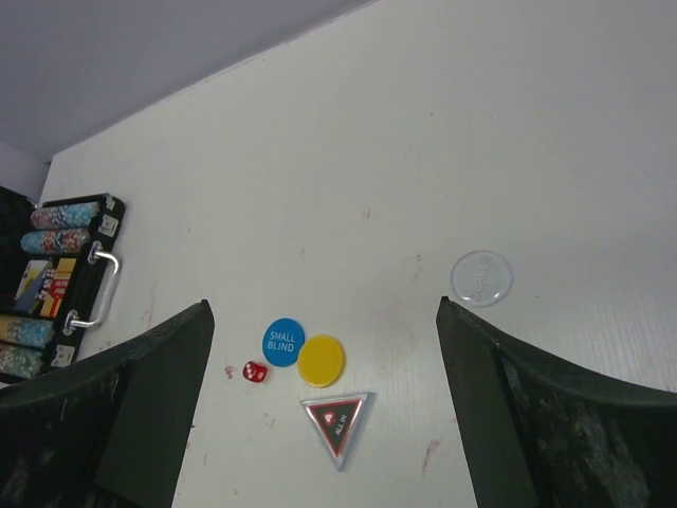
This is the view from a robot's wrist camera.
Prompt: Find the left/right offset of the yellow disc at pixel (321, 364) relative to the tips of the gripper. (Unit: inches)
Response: 0.5 in to the left

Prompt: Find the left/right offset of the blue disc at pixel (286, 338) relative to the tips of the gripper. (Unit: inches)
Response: 2.0 in to the left

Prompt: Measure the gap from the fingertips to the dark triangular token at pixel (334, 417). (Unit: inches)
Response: roughly 10.0 in

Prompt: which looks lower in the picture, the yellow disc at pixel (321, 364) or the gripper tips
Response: the yellow disc at pixel (321, 364)

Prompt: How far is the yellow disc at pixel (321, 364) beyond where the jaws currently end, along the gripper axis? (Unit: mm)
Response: roughly 98 mm

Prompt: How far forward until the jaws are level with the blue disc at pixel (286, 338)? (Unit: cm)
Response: roughly 13.1 cm

